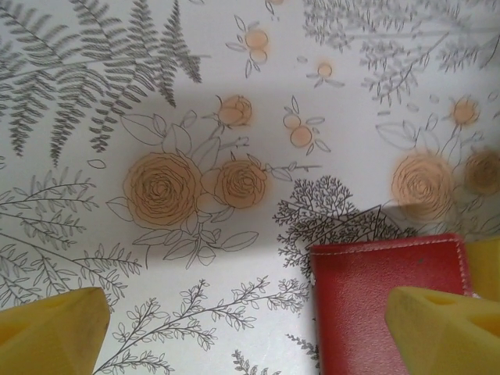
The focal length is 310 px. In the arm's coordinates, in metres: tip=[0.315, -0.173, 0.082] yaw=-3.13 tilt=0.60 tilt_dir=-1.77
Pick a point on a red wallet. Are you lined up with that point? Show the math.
Red wallet: pixel (356, 275)
Where the gripper would land if lowered vertically: (240, 270)
Gap right in the picture ~ 0.058 m
Gap up in the picture ~ -0.003 m
Picture right, in the arm's axes = (cos(yaw), sin(yaw)) = (cos(-3.13), sin(-3.13)) = (-1.000, -0.012)
Picture up, in the arm's axes = (-sin(yaw), cos(yaw)) = (0.012, -1.000)
Move = gap right * picture right + gap up * picture up = 0.058 * (-1.000, -0.012) + (-0.003) * (0.012, -1.000) = (-0.058, 0.002) m
Target = tip + move = (0.315, -0.173) + (-0.058, 0.002) = (0.257, -0.171) m
Distance to move = sqrt((-0.058)**2 + 0.002**2) = 0.058 m
Lined up (within 0.02 m)? 0.058 >= 0.02, so no
